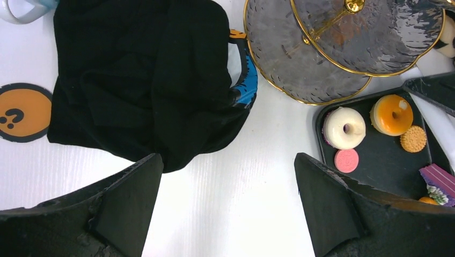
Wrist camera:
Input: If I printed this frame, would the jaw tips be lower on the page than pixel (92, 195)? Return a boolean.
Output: False.
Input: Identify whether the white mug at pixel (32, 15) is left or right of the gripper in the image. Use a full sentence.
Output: Relative to my fingers, the white mug at pixel (32, 15) is on my left.
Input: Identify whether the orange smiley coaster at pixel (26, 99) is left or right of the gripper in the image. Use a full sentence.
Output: Relative to my fingers, the orange smiley coaster at pixel (26, 99) is on my left.
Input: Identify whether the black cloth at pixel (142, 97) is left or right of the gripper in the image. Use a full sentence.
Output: Relative to my fingers, the black cloth at pixel (142, 97) is on my left.
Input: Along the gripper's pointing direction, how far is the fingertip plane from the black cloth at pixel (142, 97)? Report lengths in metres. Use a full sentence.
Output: Projected onto the approach axis, the distance from the fingertips to the black cloth at pixel (142, 97) comes to 0.142 m.
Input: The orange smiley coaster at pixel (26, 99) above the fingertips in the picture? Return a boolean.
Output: True.
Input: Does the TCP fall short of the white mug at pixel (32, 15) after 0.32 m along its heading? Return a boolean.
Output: False
